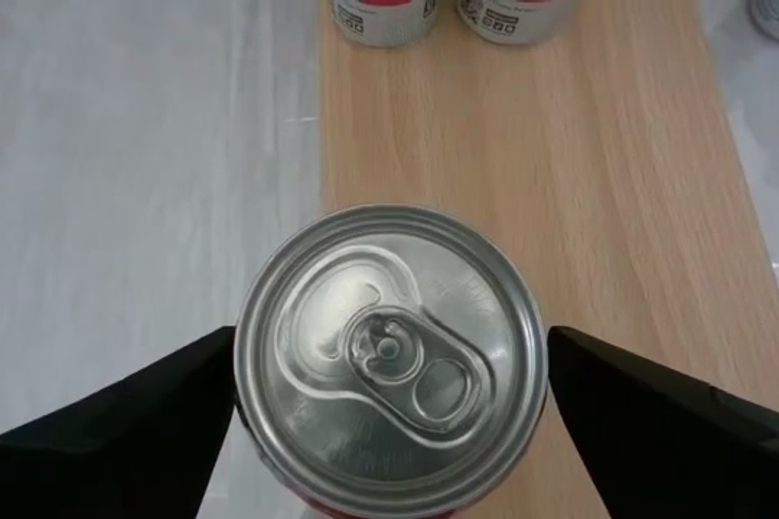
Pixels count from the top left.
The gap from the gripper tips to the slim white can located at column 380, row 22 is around 172 mm.
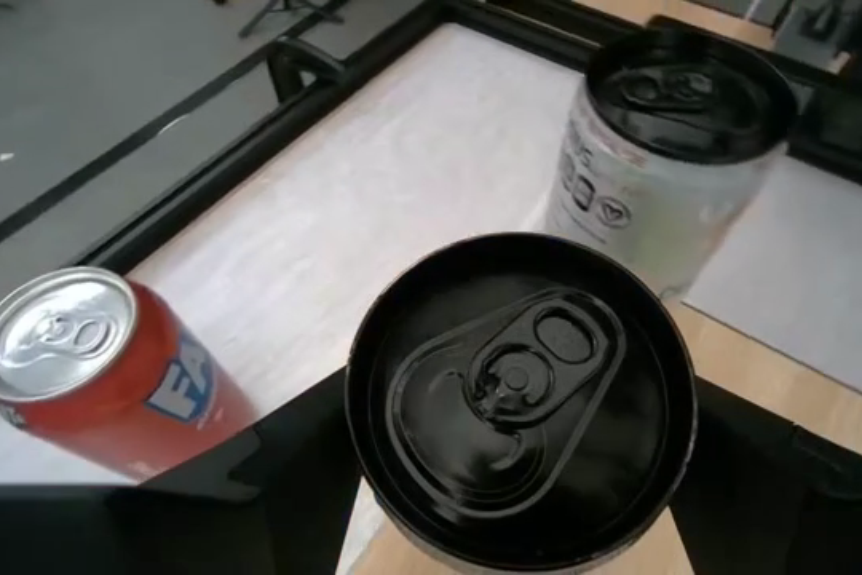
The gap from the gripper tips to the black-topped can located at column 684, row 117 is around 84 mm.
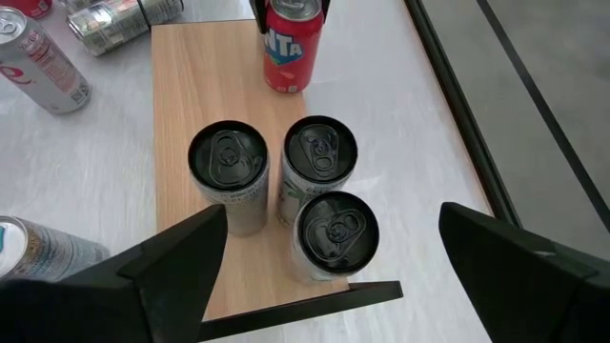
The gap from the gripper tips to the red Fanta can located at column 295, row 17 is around 268 mm.
